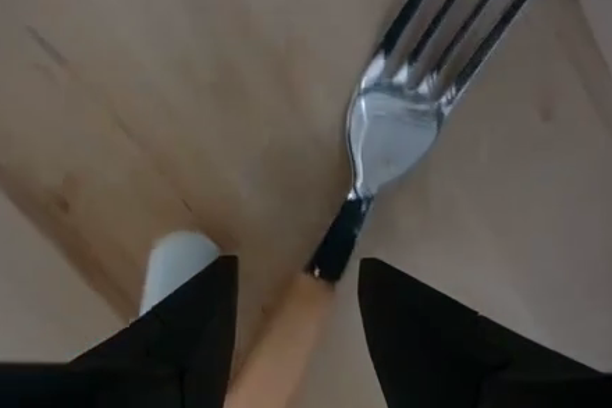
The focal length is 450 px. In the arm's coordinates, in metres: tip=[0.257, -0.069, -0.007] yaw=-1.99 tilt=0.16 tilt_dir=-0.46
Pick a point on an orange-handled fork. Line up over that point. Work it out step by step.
Orange-handled fork: pixel (294, 339)
Going straight down, the gripper lands at: (305, 272)
Gap right in the picture ≈ -0.003 m
Gap up in the picture ≈ -0.019 m
Picture right, in the arm's axes = (cos(yaw), sin(yaw)) = (cos(-1.99), sin(-1.99)) = (-0.407, -0.913)
Picture up, in the arm's axes = (-sin(yaw), cos(yaw)) = (0.913, -0.407)
Move = gap right × picture right + gap up × picture up = -0.003 × (-0.407, -0.913) + (-0.019) × (0.913, -0.407) = (-0.016, 0.010) m
New position = tip + move = (0.257, -0.069) + (-0.016, 0.010) = (0.241, -0.059) m
Length of the move = √((-0.016)² + 0.010²) = 0.019 m
Lined up already (within 0.02 m)? 0.019 < 0.02, so yes
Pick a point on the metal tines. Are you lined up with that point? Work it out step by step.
Metal tines: pixel (426, 43)
Going straight down, the gripper lands at: (305, 272)
Gap right in the picture ≈ 0.028 m
Gap up in the picture ≈ 0.056 m
Picture right, in the arm's axes = (cos(yaw), sin(yaw)) = (cos(-1.99), sin(-1.99)) = (-0.407, -0.913)
Picture up, in the arm's axes = (-sin(yaw), cos(yaw)) = (0.913, -0.407)
Move = gap right × picture right + gap up × picture up = 0.028 × (-0.407, -0.913) + 0.056 × (0.913, -0.407) = (0.040, -0.048) m
New position = tip + move = (0.257, -0.069) + (0.040, -0.048) = (0.297, -0.117) m
Length of the move = √(0.040² + (-0.048)²) = 0.062 m
Lined up (within 0.02 m)? 0.062 ≥ 0.02, so no
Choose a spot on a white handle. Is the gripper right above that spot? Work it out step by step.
White handle: pixel (177, 262)
Going straight down, the gripper lands at: (305, 272)
Gap right in the picture ≈ -0.032 m
Gap up in the picture ≈ 0.005 m
Picture right, in the arm's axes = (cos(yaw), sin(yaw)) = (cos(-1.99), sin(-1.99)) = (-0.407, -0.913)
Picture up, in the arm's axes = (-sin(yaw), cos(yaw)) = (0.913, -0.407)
Move = gap right × picture right + gap up × picture up = -0.032 × (-0.407, -0.913) + 0.005 × (0.913, -0.407) = (0.018, 0.027) m
New position = tip + move = (0.257, -0.069) + (0.018, 0.027) = (0.275, -0.042) m
Length of the move = √(0.018² + 0.027²) = 0.032 m
Lined up (within 0.02 m)? 0.032 ≥ 0.02, so no
